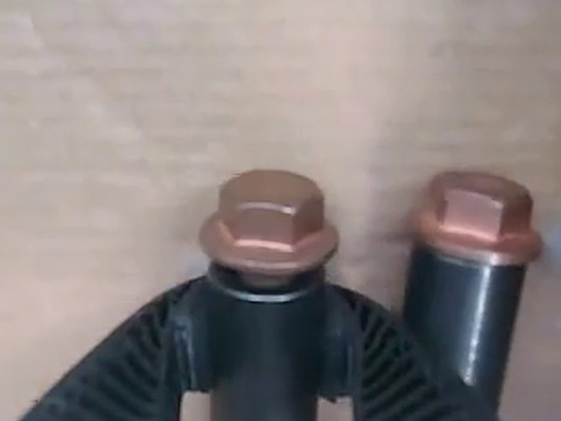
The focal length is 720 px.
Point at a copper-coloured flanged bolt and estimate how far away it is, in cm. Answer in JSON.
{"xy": [268, 229], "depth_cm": 10.6}
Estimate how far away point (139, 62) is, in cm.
13.0
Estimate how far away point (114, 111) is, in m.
0.132
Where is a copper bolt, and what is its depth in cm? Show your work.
Position in the image: (475, 215)
Edges: (473, 260), (489, 174)
Apparent size = sqrt((489 - 473)**2 + (260 - 174)**2) = 87 px
True size ~ 1.4 cm
Depth = focal length * true size / apparent size = 720 * 1.4 / 87 = 11.6 cm
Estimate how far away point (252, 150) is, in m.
0.132
